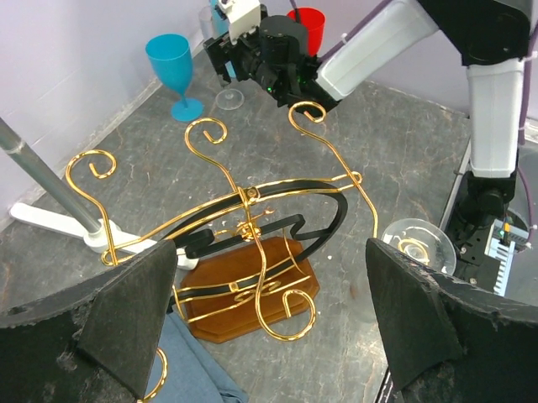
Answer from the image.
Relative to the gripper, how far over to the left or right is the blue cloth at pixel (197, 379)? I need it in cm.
Left: 10.5 cm

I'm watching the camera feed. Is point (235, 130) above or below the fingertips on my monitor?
Above

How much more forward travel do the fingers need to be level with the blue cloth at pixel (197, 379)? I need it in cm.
About 1.7 cm

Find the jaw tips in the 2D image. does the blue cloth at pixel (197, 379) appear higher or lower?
Lower

